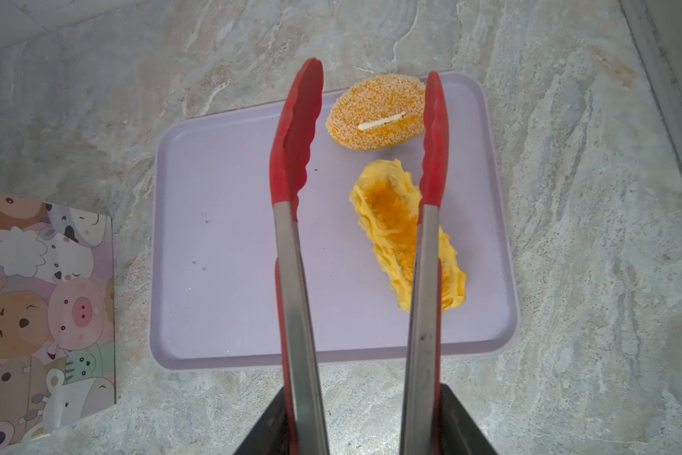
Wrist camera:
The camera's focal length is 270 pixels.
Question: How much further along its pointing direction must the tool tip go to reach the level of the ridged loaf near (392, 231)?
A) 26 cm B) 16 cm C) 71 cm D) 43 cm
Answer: B

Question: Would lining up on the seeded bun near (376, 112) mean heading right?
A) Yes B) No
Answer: A

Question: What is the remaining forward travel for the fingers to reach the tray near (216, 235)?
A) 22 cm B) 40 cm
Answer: A

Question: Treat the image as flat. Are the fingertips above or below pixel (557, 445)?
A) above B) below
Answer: A

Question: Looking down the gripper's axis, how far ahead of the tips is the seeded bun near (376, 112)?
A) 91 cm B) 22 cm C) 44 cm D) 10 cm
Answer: B

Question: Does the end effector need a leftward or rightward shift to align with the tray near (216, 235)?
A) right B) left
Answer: B

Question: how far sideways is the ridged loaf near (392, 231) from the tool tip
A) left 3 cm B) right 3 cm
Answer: B

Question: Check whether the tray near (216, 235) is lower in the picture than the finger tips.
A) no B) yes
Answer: A

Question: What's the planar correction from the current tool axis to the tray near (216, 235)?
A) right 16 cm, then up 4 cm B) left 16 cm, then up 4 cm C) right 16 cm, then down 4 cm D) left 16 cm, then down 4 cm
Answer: D

